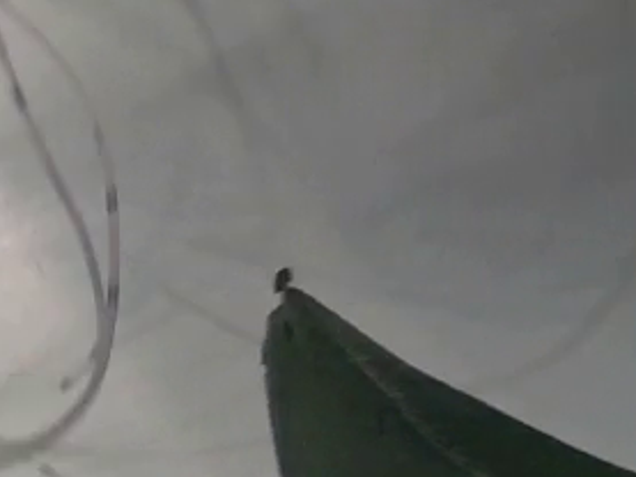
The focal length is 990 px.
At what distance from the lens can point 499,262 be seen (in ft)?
0.558

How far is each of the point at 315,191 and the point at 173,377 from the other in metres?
0.044

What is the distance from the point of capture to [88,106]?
0.519 feet

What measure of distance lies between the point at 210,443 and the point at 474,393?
0.154 feet

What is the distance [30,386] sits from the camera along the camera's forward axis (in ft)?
0.592

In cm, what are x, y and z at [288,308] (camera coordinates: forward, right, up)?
(13.8, -0.5, -0.9)

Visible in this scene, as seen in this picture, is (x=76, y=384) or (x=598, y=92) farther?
(x=76, y=384)

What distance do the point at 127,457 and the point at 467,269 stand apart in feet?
0.234

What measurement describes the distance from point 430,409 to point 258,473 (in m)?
0.091

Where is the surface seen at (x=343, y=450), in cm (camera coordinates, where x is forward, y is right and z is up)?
(11.1, 0.2, -2.3)

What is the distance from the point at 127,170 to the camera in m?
0.163

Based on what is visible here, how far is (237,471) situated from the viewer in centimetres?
18.8

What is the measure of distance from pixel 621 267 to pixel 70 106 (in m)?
0.091

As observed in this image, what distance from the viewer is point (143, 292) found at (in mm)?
172

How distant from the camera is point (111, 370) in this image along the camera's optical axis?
179 millimetres

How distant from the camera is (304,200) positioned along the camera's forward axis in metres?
0.166

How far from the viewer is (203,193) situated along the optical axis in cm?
16.5

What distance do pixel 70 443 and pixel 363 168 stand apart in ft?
0.253

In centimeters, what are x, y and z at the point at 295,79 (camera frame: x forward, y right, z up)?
(15.7, -0.4, 2.5)
